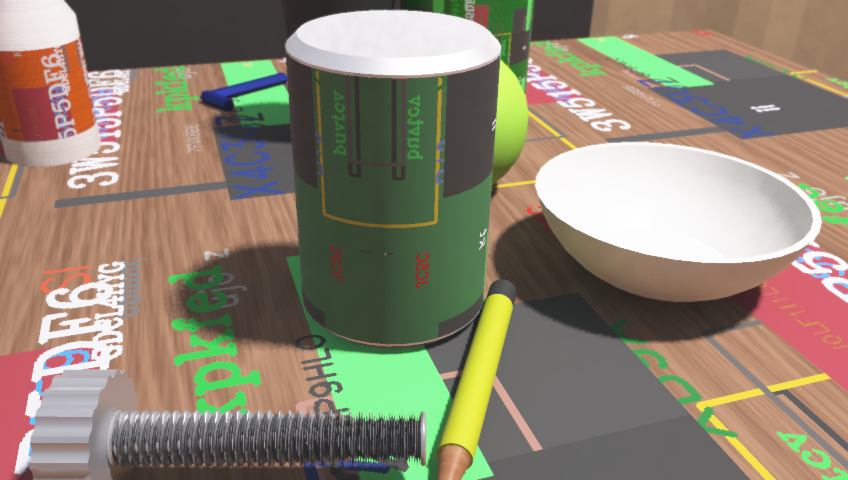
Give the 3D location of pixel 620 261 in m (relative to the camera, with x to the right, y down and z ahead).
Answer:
(0.074, 0.008, 0.286)

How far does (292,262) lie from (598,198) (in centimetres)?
14.8

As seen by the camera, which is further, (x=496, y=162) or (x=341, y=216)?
(x=496, y=162)

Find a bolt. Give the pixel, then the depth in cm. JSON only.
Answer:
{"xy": [115, 438], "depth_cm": 20.8}

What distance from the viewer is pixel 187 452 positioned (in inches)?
8.31

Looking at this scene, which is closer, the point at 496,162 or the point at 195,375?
the point at 195,375

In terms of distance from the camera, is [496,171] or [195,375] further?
[496,171]

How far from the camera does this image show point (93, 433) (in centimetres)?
19.9

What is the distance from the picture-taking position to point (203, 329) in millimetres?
293

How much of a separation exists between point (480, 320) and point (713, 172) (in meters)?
0.152

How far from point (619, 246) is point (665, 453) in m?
0.077

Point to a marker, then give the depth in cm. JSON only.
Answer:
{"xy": [475, 384], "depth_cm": 25.1}

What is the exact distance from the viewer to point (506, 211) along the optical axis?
38.7 cm

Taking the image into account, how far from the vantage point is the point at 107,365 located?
0.897ft

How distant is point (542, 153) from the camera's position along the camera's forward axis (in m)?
0.455

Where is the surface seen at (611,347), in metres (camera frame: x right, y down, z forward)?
(0.071, 0.041, 0.289)

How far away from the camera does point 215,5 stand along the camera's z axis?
0.814 metres

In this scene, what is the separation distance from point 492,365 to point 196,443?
102 millimetres

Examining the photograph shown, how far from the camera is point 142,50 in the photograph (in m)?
0.812
